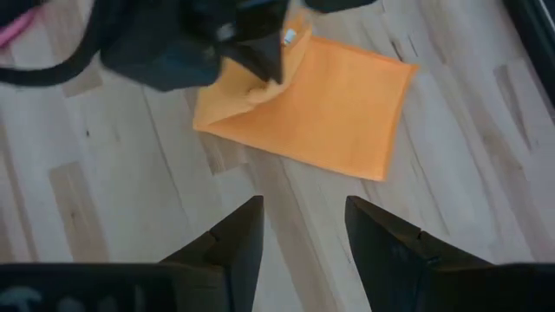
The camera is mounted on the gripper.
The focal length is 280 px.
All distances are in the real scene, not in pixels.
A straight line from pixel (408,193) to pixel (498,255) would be 5 inches long.
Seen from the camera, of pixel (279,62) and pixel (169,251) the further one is pixel (169,251).
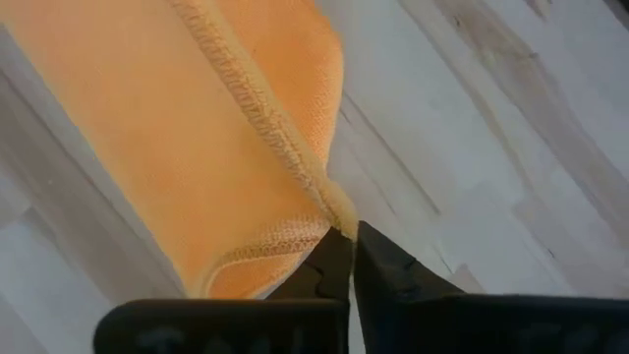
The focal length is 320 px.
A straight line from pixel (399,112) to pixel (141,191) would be 6 inches long.
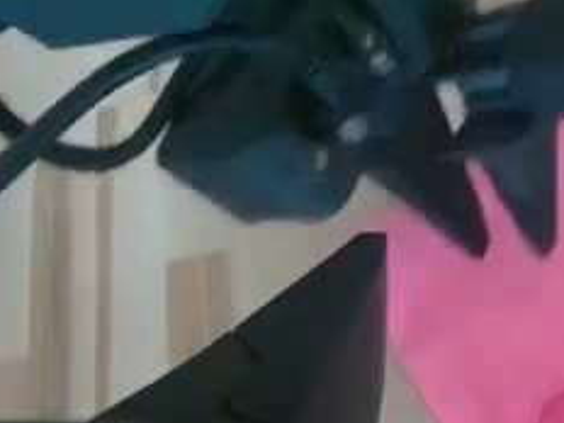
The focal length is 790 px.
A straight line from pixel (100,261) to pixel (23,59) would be 6 inches long.
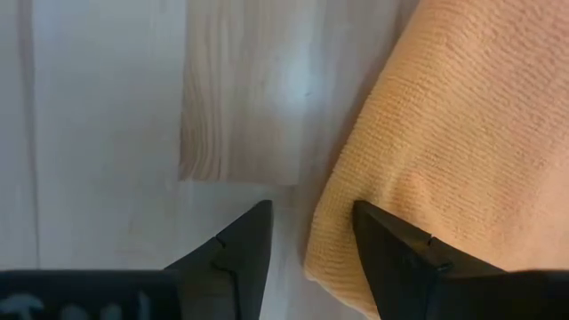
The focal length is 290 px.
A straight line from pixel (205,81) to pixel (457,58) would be 3 inches long.
